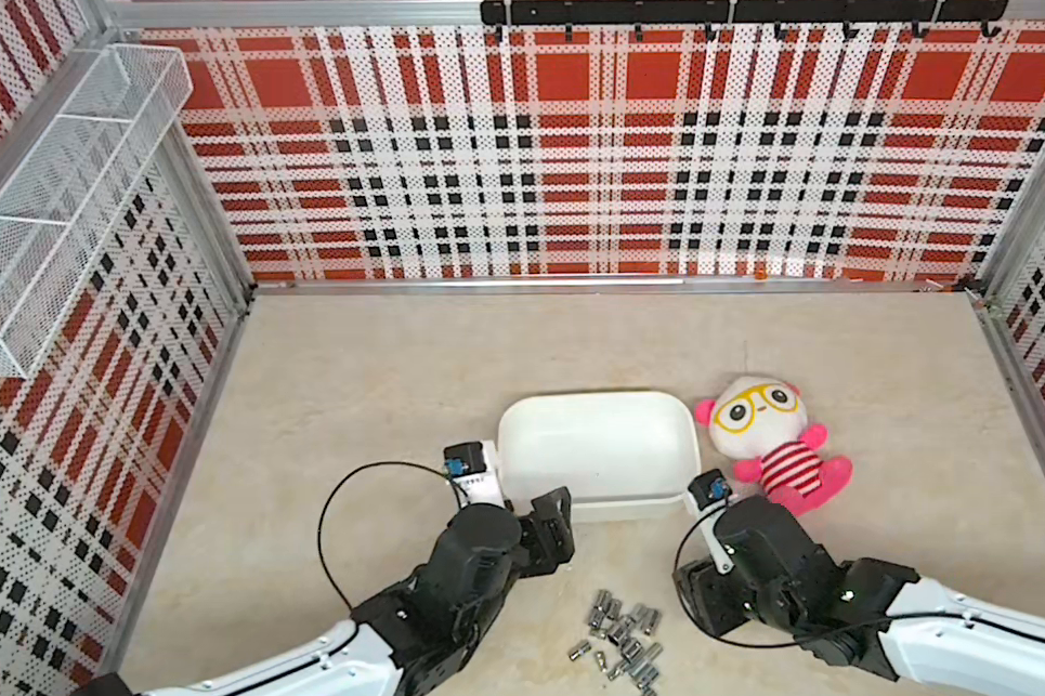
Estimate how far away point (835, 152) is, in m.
1.113
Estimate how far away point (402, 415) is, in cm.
108.8
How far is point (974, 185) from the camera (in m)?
1.143
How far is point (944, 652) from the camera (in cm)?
54.4
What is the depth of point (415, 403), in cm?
110.1
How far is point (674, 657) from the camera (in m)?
0.873
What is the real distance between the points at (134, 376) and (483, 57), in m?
0.595
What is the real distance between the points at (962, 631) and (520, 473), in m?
0.587
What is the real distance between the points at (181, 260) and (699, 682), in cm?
89.6
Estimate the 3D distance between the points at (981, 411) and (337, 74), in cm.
96.6
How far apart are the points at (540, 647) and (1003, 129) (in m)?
0.901
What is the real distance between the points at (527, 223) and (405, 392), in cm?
32.2
